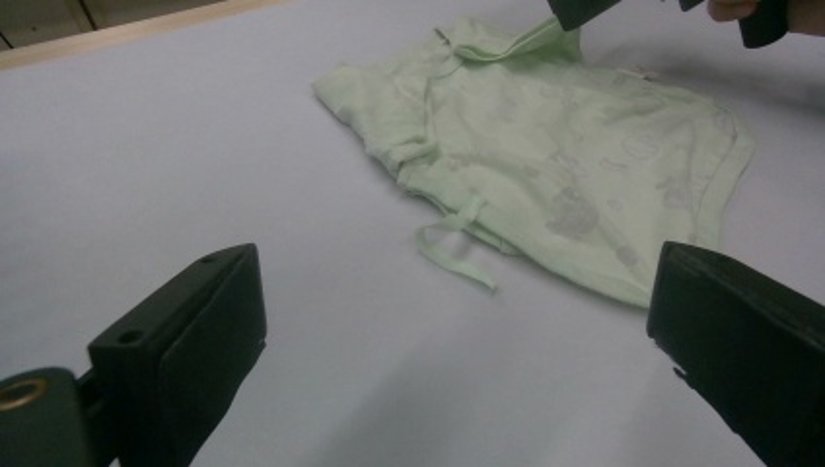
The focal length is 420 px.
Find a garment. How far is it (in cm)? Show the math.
Pixel: (543, 154)
Edges: (346, 66), (706, 247)
Apparent span = √((706 - 346)² + (247 - 66)²) = 403 px
Physical span ≈ 22.4 cm
Depth = focal length × physical span / apparent span = 420 × 22.4 / 403 = 23.3 cm
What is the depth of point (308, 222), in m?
0.198
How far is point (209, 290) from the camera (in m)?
0.071
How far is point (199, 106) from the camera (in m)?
0.266
